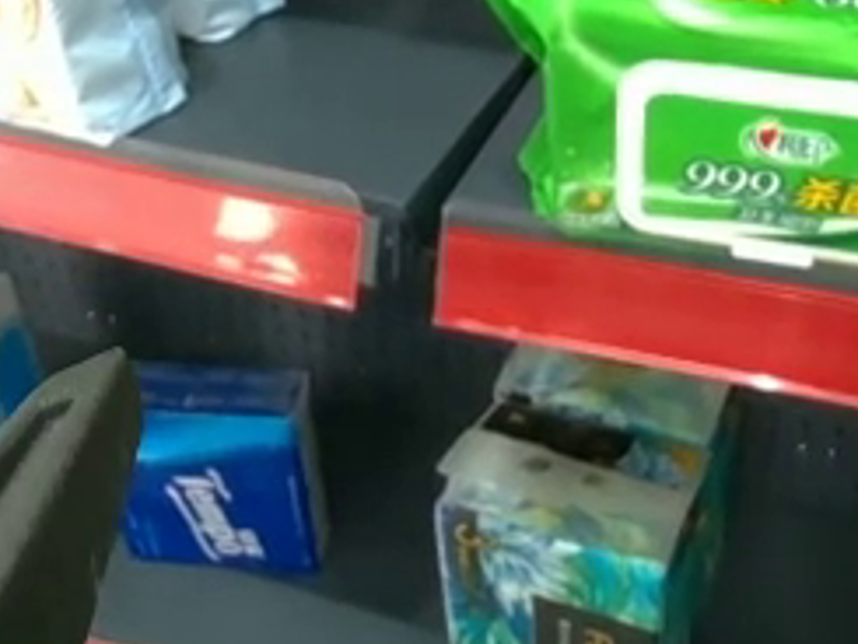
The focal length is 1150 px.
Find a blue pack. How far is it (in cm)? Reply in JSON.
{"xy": [229, 498], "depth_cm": 85.8}
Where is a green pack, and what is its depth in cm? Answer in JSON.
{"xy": [842, 103], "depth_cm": 37.6}
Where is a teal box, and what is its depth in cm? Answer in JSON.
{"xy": [579, 512], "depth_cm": 65.4}
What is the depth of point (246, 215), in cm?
50.5
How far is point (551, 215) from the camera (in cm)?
45.6
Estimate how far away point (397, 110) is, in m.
0.523
